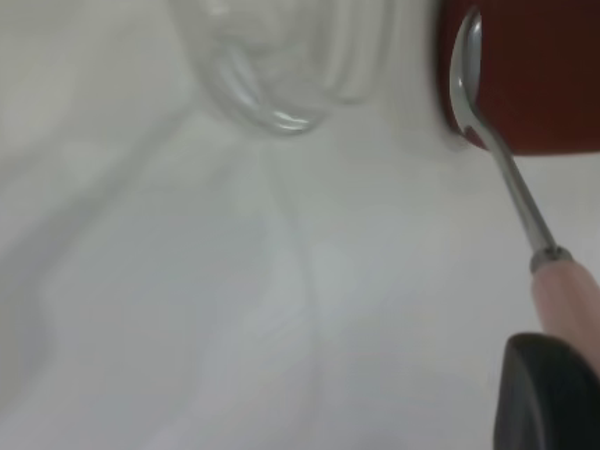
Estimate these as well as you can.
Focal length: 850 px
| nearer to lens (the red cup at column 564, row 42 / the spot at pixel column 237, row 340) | spot at pixel column 237, row 340 |
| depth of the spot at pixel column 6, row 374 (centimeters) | 16.4 |
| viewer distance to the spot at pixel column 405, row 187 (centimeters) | 34.4 |
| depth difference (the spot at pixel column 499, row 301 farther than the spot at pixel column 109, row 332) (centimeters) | 28.4 |
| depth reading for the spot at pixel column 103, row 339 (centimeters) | 18.8 |
